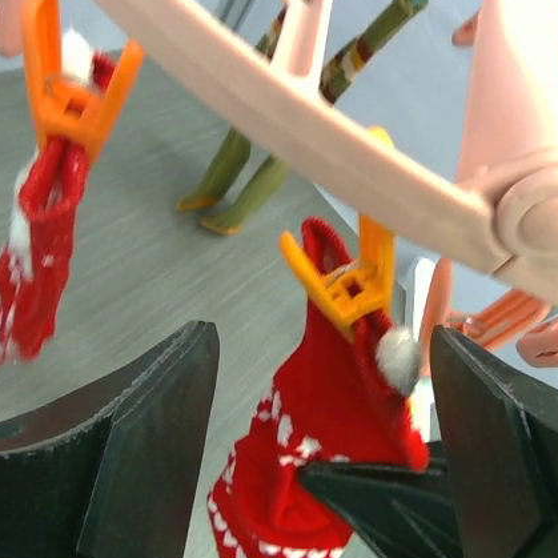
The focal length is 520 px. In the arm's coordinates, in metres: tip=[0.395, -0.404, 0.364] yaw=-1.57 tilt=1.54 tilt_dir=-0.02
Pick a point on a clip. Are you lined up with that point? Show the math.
Clip: pixel (356, 289)
Spot straight below the gripper: (84, 539)
Gap right in the picture ~ 0.016 m
Gap up in the picture ~ 0.025 m
Picture right, in the arm's axes = (cos(yaw), sin(yaw)) = (cos(-1.57), sin(-1.57)) = (0.001, -1.000)
Picture up, in the arm's axes = (-sin(yaw), cos(yaw)) = (1.000, 0.001)
Move = gap right * picture right + gap up * picture up = 0.016 * (0.001, -1.000) + 0.025 * (1.000, 0.001) = (0.025, -0.016) m
Target = tip + move = (0.395, -0.404) + (0.025, -0.016) = (0.420, -0.420) m
Length of the move = sqrt(0.025**2 + (-0.016)**2) = 0.030 m
Lined up (within 0.02 m)? 0.030 >= 0.02, so no
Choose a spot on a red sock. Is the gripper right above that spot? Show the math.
Red sock: pixel (332, 408)
Spot straight below the gripper: (84, 539)
Gap right in the picture ~ 0.037 m
Gap up in the picture ~ 0.007 m
Picture right, in the arm's axes = (cos(yaw), sin(yaw)) = (cos(-1.57), sin(-1.57)) = (0.001, -1.000)
Picture up, in the arm's axes = (-sin(yaw), cos(yaw)) = (1.000, 0.001)
Move = gap right * picture right + gap up * picture up = 0.037 * (0.001, -1.000) + 0.007 * (1.000, 0.001) = (0.007, -0.037) m
Target = tip + move = (0.395, -0.404) + (0.007, -0.037) = (0.402, -0.441) m
Length of the move = sqrt(0.007**2 + (-0.037)**2) = 0.038 m
Lined up (within 0.02 m)? 0.038 >= 0.02, so no
